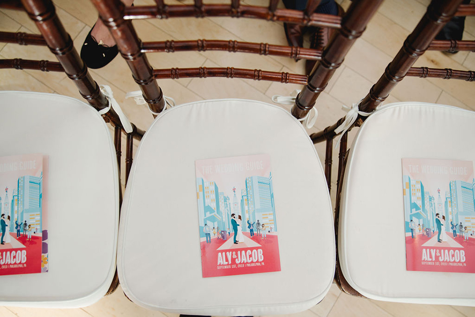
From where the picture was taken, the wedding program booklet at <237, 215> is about 72 cm away.
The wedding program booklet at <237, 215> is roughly 13 cm across.
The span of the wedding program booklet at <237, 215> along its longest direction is 21 cm.
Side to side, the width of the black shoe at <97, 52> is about 9 cm.
